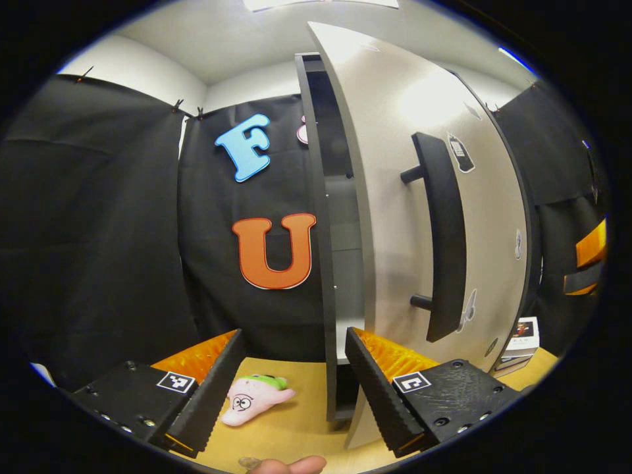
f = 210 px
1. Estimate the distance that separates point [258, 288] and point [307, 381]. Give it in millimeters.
418 mm
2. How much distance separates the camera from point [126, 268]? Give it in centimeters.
50.3 cm
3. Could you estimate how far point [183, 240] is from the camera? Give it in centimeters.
75.7 cm
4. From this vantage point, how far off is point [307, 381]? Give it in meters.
0.541 m
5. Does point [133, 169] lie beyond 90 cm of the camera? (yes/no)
no
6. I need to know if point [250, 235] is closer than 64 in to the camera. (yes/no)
yes
